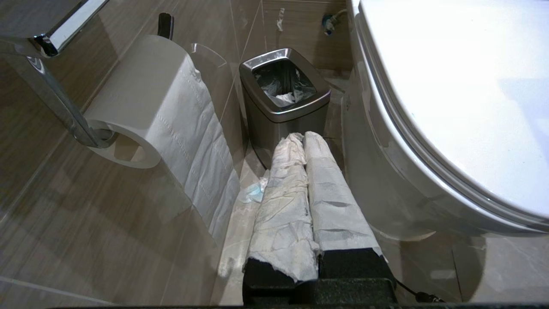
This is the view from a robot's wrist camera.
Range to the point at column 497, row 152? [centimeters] ~36.1 cm
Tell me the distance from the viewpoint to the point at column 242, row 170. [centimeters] ~88.3 cm
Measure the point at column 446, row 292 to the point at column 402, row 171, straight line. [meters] ~0.377 m
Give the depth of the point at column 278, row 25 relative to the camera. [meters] ~1.019 m
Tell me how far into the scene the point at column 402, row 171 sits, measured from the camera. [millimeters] ~433 mm
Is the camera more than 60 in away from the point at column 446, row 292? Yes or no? No
